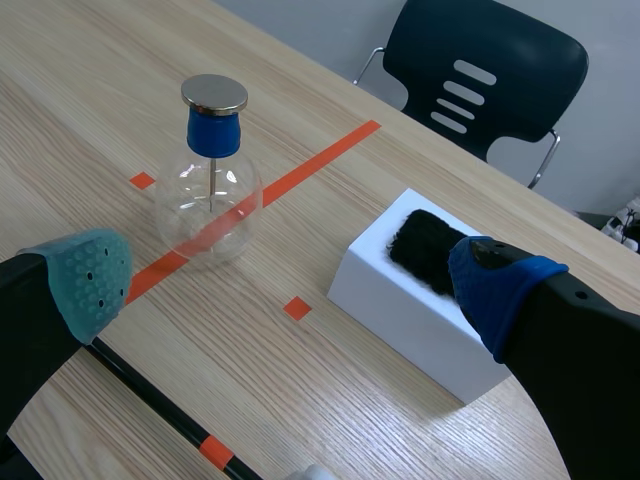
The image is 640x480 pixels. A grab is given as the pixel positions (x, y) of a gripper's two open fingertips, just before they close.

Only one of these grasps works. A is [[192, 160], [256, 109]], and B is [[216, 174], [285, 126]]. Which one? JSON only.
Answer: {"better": "A", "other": "slips"}

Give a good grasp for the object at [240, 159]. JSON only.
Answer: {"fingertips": [[167, 135], [258, 141]]}

